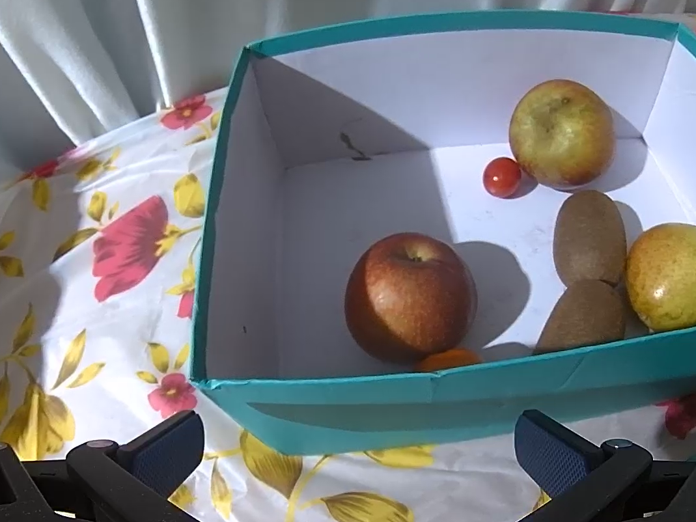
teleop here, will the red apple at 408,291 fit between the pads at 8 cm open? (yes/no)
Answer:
Yes
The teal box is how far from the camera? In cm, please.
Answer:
Approx. 32 cm
